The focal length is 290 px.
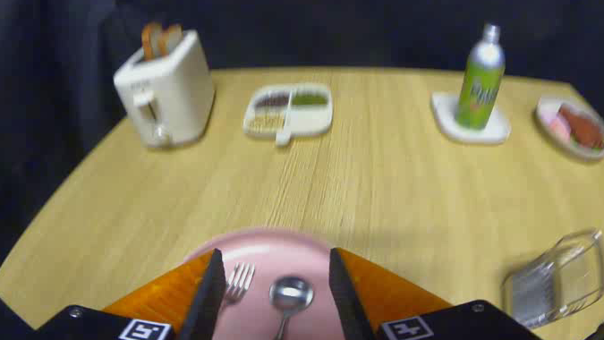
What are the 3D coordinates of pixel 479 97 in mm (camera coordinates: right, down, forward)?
(286, -122, 394)

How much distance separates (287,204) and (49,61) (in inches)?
35.83

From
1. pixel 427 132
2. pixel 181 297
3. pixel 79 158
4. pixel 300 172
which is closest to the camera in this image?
pixel 181 297

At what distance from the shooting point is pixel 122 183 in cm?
43.2

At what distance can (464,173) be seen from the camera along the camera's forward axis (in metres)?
0.393

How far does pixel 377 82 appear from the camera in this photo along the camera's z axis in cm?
62.8

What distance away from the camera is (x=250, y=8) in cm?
65.9

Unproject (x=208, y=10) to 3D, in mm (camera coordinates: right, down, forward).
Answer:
(-262, -516, 684)

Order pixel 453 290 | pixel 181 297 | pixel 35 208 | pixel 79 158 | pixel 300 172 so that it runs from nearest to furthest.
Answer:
1. pixel 181 297
2. pixel 453 290
3. pixel 300 172
4. pixel 35 208
5. pixel 79 158

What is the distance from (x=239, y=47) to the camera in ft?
2.520

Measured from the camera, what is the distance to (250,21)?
690 millimetres

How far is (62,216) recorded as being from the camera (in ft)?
1.223

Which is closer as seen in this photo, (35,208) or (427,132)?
(427,132)

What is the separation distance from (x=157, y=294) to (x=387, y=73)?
70.8 cm

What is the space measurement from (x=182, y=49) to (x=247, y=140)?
0.705 ft

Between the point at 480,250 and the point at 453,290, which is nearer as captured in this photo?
the point at 453,290

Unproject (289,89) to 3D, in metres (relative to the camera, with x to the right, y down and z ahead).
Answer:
(-0.025, -0.193, 0.598)

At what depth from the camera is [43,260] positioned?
0.300 m

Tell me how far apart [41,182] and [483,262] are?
1.126 m

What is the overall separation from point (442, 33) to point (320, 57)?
33.5 cm

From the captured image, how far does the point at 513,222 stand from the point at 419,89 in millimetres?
397

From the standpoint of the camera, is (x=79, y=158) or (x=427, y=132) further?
(x=79, y=158)

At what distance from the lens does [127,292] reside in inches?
11.22
